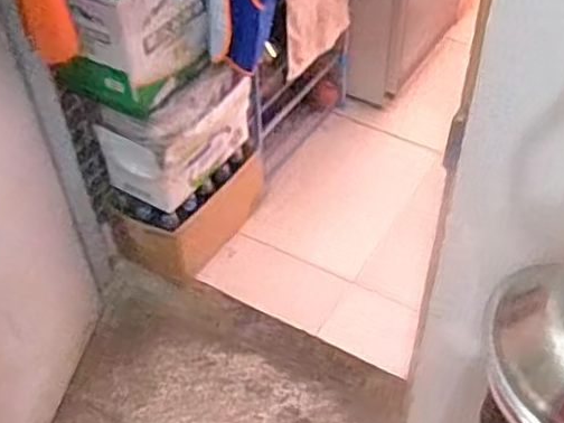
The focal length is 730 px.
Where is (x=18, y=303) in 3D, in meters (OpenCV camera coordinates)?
(-0.538, 0.190, 1.542)

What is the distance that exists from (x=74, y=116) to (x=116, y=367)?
2.057 ft

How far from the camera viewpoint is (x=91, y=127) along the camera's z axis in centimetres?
179.2

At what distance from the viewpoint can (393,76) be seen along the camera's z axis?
8.431ft

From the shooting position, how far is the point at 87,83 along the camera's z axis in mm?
1533

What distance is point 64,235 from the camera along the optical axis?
5.729ft

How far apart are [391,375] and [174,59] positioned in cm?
91.1

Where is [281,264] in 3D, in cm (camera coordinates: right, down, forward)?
(0.0, 15.4, 211.7)

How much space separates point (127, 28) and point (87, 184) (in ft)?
1.739

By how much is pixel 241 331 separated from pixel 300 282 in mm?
231

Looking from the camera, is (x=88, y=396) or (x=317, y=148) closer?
(x=88, y=396)

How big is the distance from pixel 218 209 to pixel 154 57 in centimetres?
56.6

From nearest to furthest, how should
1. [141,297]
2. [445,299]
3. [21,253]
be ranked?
[445,299]
[21,253]
[141,297]

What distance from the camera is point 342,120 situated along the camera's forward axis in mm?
2572

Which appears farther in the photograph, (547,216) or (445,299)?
(445,299)

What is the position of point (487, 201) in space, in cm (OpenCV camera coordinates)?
(24.5, -1.1, 86.0)

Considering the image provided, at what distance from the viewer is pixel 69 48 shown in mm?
1457

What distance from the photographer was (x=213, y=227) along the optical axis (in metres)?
2.039

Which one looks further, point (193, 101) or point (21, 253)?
point (193, 101)

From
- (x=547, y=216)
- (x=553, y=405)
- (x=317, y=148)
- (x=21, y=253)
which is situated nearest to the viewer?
(x=553, y=405)

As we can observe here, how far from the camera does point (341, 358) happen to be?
6.085ft

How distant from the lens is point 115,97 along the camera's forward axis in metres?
1.559

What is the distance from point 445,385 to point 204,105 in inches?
35.78
